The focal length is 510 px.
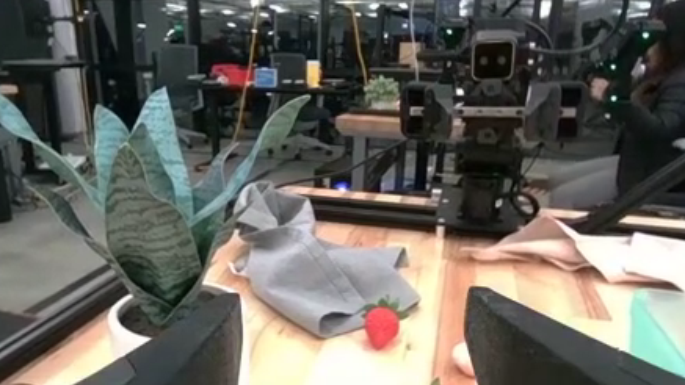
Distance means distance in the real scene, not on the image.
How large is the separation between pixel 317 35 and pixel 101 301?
13.570 ft

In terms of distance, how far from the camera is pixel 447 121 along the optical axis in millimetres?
581

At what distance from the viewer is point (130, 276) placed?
32.0cm

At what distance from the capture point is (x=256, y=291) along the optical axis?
53.2 cm

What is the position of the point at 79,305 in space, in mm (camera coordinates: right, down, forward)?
(-256, 110, 467)

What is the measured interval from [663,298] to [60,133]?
430.3cm

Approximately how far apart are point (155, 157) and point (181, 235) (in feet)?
0.17

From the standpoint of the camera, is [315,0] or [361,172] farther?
[315,0]

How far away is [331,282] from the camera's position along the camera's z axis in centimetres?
51.8

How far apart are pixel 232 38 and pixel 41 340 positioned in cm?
441.4

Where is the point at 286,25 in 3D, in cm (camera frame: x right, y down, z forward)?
(-49.9, -144.1, 446.4)

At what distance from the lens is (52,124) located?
3.74 m

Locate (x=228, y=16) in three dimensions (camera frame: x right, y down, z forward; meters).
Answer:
(-1.017, -1.549, 4.501)

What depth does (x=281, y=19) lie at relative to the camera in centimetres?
445.2

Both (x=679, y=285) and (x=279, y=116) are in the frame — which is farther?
(x=679, y=285)

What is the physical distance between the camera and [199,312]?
0.09m

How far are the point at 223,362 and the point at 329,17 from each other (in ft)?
14.84

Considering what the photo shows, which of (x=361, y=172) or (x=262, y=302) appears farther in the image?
(x=361, y=172)

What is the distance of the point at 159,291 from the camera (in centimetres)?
33.4

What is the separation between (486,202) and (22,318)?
2078 millimetres

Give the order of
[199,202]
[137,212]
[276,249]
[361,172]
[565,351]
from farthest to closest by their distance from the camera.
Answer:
1. [361,172]
2. [276,249]
3. [199,202]
4. [137,212]
5. [565,351]

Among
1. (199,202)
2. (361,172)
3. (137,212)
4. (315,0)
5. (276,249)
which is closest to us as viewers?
(137,212)

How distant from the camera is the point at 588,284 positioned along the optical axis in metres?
0.60
